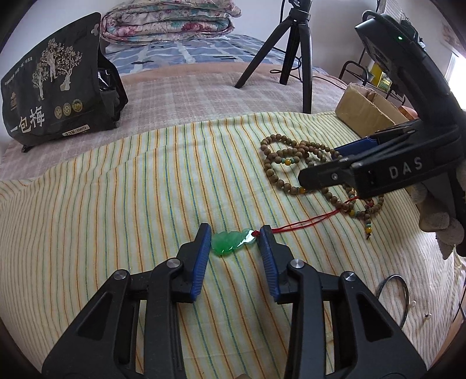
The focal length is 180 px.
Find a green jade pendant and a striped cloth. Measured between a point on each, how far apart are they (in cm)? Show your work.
Green jade pendant: at (231, 242), depth: about 11.6 cm
Striped cloth: at (116, 204), depth: about 11.9 cm
Gap across the image: about 9.3 cm
Depth gap = 11.9 - 11.6 = 0.3 cm
Straight-line distance = sqrt(gap across the image^2 + depth gap^2) = sqrt(9.3^2 + 0.3^2) = 9.3 cm
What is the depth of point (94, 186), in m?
0.124
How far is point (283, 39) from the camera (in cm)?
122.8
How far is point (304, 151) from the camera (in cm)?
17.8
